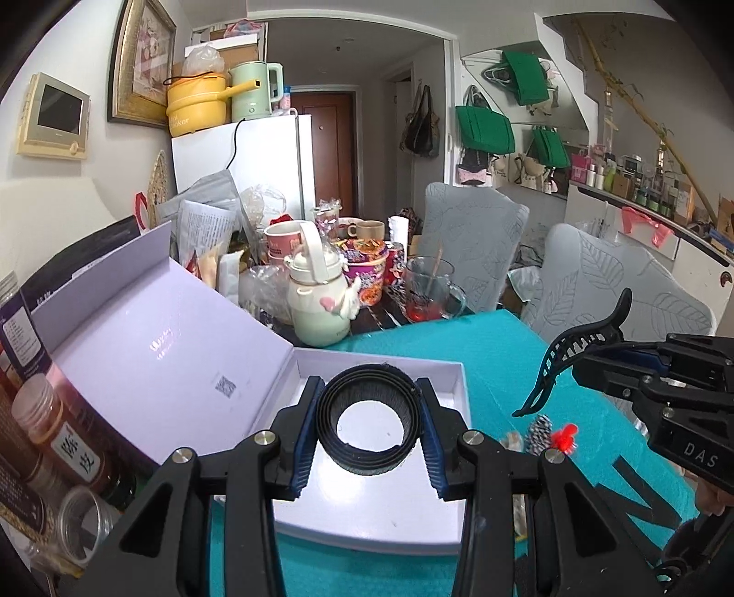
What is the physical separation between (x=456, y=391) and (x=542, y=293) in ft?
1.196

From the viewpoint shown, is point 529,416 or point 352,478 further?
point 529,416

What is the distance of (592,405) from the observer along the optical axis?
0.297 metres

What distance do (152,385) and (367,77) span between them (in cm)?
378.5

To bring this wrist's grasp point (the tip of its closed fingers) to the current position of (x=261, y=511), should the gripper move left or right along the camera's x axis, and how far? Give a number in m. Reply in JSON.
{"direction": "left", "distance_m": 0.024}

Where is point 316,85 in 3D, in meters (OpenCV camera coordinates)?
(-0.643, -2.944, 2.773)

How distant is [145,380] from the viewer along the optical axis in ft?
0.669

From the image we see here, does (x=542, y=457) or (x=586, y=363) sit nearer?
(x=542, y=457)

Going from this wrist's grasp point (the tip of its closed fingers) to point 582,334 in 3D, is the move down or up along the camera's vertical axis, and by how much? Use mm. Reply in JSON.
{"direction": "up", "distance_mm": 21}

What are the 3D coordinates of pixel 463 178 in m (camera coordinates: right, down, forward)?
(0.671, -0.902, 1.693)

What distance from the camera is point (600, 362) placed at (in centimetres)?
10.9

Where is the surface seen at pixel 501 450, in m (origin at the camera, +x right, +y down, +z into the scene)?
(0.040, 0.041, 0.068)

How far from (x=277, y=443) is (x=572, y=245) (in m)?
0.637

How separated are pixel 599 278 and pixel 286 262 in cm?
60.0

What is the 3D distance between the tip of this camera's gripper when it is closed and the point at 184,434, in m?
0.196

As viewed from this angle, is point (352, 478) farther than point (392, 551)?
Yes

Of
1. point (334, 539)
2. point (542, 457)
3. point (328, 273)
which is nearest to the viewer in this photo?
point (542, 457)

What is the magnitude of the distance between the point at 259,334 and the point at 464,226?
739 millimetres

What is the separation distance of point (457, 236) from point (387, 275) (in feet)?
1.249

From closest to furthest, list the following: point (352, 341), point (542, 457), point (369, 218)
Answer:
point (542, 457) → point (352, 341) → point (369, 218)

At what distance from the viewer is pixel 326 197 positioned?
3.783m

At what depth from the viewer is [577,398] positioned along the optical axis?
1.035 ft

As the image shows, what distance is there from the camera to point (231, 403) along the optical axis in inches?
9.98

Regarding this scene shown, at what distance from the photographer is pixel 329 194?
12.390 ft

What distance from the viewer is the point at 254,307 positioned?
438 mm

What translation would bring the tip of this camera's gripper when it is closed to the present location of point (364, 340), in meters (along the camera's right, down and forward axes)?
(-0.001, 0.012, 0.316)

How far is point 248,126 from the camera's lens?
0.745 m
